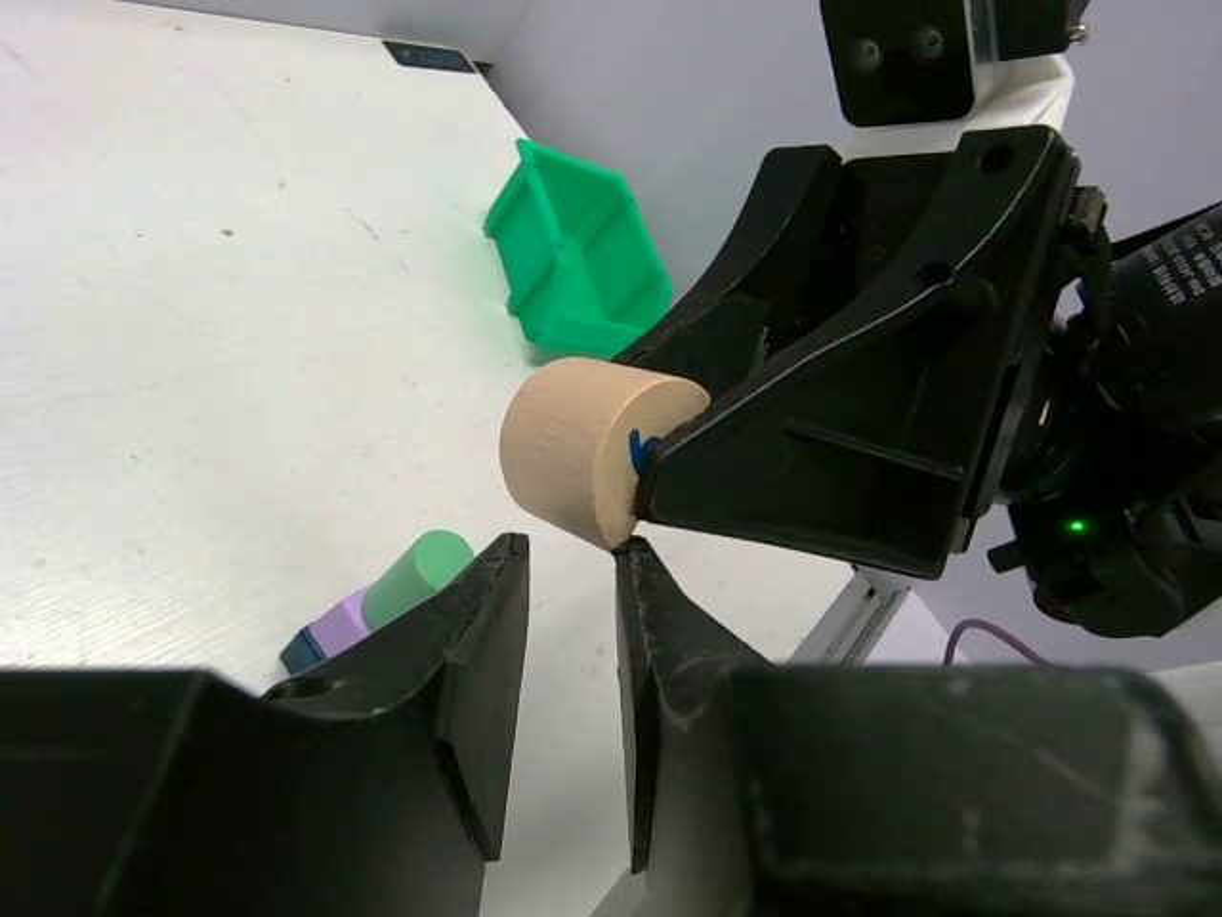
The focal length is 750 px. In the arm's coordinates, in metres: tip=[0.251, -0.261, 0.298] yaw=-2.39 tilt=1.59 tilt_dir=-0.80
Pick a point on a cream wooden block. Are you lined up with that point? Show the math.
Cream wooden block: at (575, 415)
Where the gripper would land, going straight down: (569, 550)
Gap right in the image ≈ -0.015 m
Gap up in the image ≈ 0.011 m
Image right, in the arm's axes = (cos(yaw), sin(yaw)) = (cos(-2.39), sin(-2.39)) = (-0.731, -0.683)
Image up, in the arm's axes = (-sin(yaw), cos(yaw)) = (0.683, -0.731)
Move = gap right · image right + gap up · image up = -0.015 · (-0.731, -0.683) + 0.011 · (0.683, -0.731) = (0.018, 0.002) m
New position = tip + move = (0.251, -0.261) + (0.018, 0.002) = (0.269, -0.259) m
Distance to move = √(0.018² + 0.002²) = 0.018 m
Lined up (within 0.02 m)? 0.018 < 0.02, so yes
